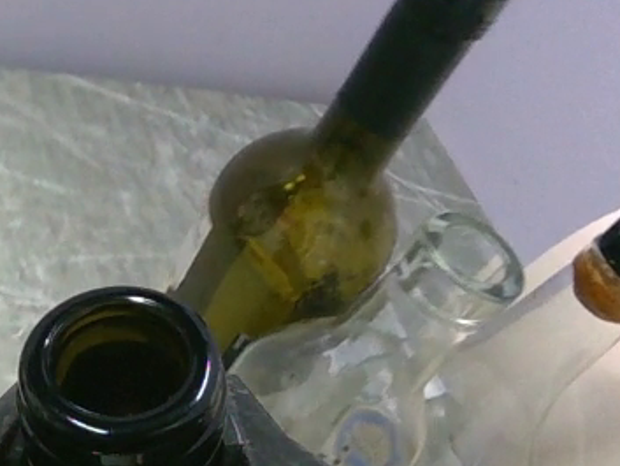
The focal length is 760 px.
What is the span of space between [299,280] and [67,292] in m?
0.22

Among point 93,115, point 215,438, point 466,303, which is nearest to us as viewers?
point 215,438

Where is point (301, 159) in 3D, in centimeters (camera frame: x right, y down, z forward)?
(-0.4, -2.6, 27.8)

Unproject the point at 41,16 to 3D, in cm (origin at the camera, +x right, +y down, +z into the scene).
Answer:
(-20.8, -16.8, 57.8)

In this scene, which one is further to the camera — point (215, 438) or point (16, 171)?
point (16, 171)

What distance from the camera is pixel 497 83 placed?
0.75m

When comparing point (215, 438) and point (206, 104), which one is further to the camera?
point (206, 104)

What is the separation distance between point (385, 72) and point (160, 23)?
427 mm

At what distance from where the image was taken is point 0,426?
0.335 feet

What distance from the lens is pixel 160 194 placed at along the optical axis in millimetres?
553

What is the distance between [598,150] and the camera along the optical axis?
25.91 inches

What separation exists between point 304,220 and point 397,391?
0.07 m

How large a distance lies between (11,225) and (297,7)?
0.33 meters

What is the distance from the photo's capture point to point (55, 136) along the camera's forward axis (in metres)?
0.54

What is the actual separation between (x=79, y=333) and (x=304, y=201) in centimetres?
17.2

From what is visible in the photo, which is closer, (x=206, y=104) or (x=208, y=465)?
(x=208, y=465)

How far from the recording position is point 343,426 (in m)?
0.24

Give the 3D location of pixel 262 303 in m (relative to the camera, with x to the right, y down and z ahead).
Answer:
(-0.019, 0.026, 0.288)

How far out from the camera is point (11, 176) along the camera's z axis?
49.5 cm

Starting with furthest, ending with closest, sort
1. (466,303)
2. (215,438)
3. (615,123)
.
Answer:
1. (615,123)
2. (466,303)
3. (215,438)

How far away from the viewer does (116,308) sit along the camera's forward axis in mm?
113

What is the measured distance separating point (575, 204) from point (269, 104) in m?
0.27

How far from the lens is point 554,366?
0.920 ft
